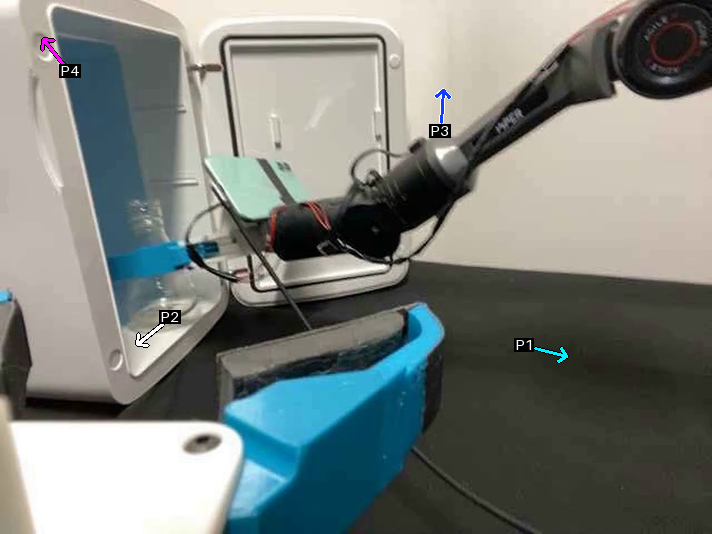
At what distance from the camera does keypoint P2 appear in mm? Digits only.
540
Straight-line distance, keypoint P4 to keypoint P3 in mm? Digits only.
529
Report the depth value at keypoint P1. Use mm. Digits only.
528
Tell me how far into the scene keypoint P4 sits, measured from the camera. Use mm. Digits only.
374
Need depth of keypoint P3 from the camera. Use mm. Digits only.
746
